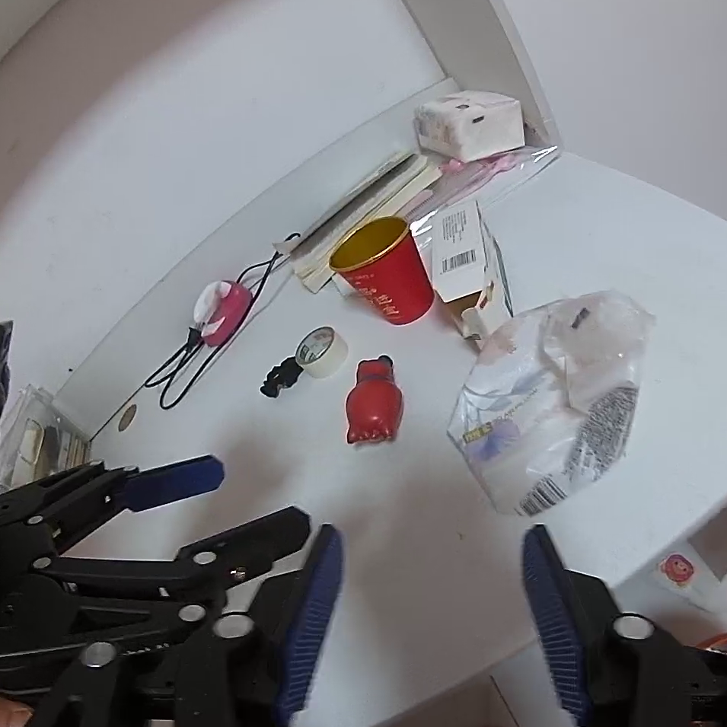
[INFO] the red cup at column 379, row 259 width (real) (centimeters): 6.0
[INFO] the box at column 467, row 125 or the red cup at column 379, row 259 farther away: box
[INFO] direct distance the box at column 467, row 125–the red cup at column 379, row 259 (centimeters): 23.2
